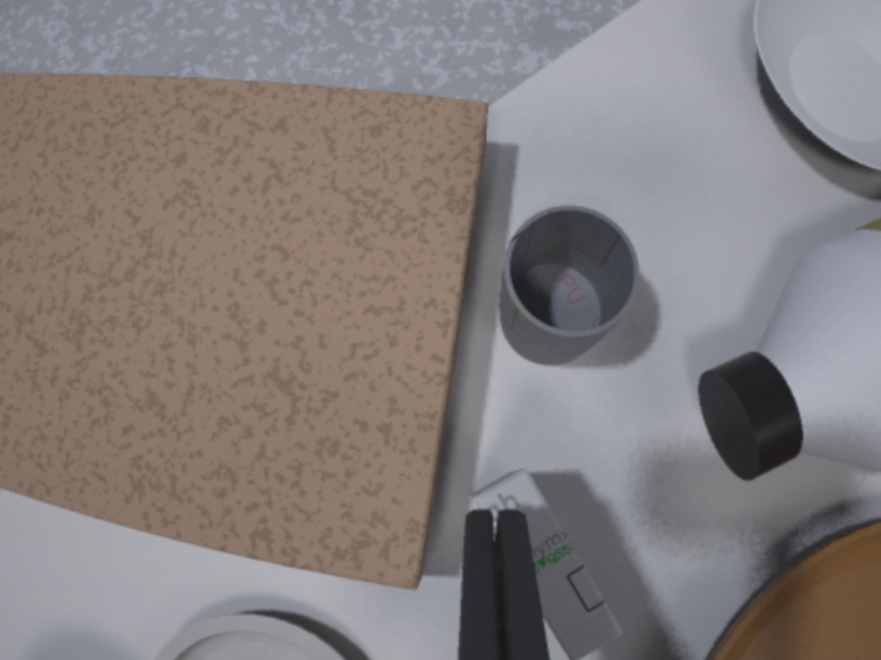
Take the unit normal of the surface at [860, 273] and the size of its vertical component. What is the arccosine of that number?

Approx. 52 deg.

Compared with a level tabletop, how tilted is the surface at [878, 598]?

Approx. 0 deg.

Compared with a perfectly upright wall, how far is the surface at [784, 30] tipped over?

Approx. 50 deg.

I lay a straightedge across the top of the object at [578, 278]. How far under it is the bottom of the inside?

Approx. 3.9 centimetres.

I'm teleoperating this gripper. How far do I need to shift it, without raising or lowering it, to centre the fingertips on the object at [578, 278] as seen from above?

Approx. 5.9 centimetres.

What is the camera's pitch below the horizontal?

Approx. 77 deg.

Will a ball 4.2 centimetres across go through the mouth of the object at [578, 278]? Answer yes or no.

No.

